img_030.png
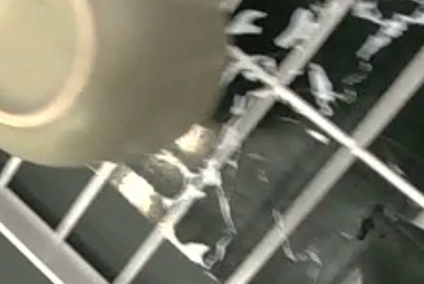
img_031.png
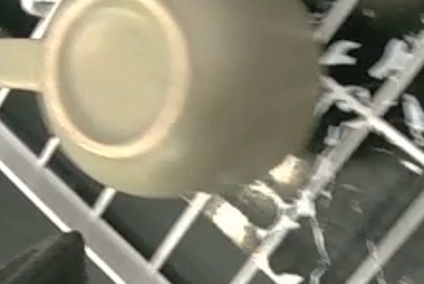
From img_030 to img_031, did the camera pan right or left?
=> left
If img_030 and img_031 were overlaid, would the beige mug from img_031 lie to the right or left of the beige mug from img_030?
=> right
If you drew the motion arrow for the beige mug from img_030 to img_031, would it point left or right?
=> right
